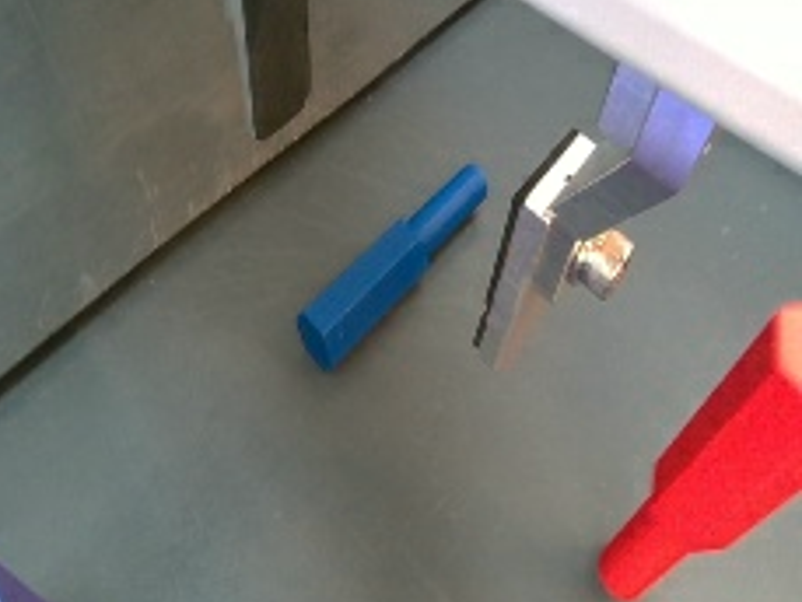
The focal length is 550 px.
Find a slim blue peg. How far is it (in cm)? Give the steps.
Position in the image: (397, 264)
Edge pixels: (308, 349), (482, 176)
Apparent span = sqrt((482 - 308)**2 + (349 - 176)**2) = 245 px
Actual span ~ 10.0 cm
Distance = focal length * actual span / apparent span = 550 * 10.0 / 245 = 22.4 cm
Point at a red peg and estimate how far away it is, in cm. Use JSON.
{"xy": [737, 460], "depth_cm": 11.9}
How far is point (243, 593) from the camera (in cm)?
18.3
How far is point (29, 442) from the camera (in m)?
0.207
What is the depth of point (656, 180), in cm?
9.5
